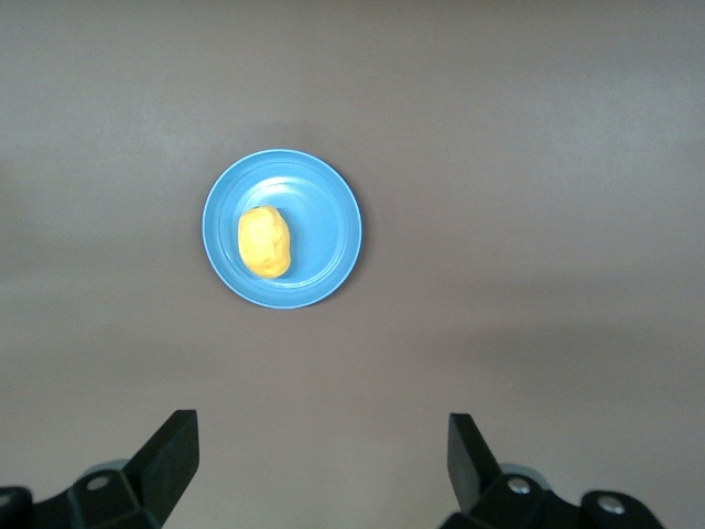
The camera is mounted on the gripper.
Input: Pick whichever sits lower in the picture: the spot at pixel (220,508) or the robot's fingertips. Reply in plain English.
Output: The spot at pixel (220,508) is lower in the picture.
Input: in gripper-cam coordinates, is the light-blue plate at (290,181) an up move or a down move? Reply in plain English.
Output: In my own camera frame, to point at the light-blue plate at (290,181) I have to go up.
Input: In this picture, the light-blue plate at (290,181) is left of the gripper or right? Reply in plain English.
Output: In this image, the light-blue plate at (290,181) sits on the gripper's left.
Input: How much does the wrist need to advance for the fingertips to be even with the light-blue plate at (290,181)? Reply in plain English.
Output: Ignoring sideways offset, the light-blue plate at (290,181) is ahead of the fingertips along the tool axis by 0.389 m.
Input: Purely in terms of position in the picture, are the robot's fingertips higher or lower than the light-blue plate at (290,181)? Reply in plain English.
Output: In the picture, the robot's fingertips appear lower than the light-blue plate at (290,181).
